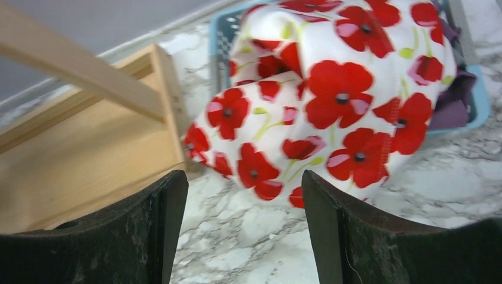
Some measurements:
In this image, is the blue basket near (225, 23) less than 100mm from the tips of the fingers? (yes/no)
no
